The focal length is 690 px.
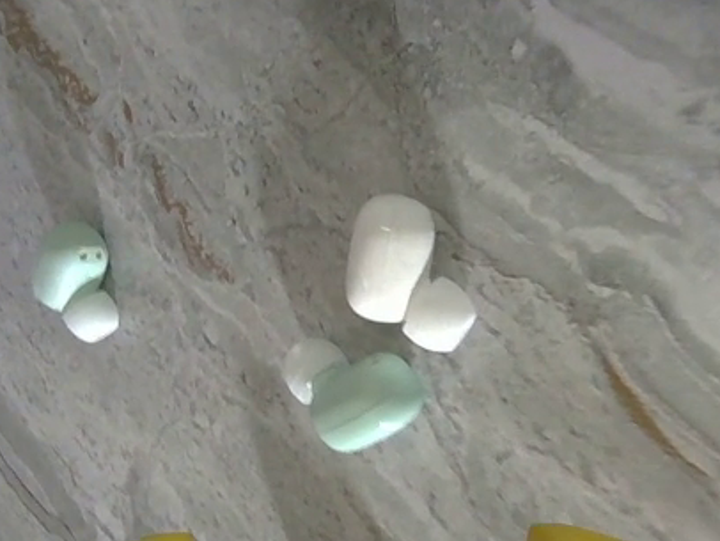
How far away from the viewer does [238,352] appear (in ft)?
0.487

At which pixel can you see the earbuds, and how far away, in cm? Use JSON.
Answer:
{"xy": [391, 256], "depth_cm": 11.1}

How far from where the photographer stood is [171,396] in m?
0.161

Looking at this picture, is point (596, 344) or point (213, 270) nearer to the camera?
point (596, 344)

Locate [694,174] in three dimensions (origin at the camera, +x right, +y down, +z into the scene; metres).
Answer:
(0.048, -0.014, 0.100)

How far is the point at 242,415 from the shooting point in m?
0.151

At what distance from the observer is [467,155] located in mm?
116

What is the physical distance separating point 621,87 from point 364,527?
0.094 metres

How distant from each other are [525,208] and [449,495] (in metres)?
0.055

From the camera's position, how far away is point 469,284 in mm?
119

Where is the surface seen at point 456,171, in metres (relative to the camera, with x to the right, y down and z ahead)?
(0.016, -0.017, 0.118)

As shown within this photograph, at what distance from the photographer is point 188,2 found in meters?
0.142

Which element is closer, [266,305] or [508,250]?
[508,250]

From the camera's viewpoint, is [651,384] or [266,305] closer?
[651,384]

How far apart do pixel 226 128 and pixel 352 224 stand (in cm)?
3.5

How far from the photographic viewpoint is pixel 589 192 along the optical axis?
10.7 cm

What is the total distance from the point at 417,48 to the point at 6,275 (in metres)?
0.132

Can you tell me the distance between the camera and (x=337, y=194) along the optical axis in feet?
0.427
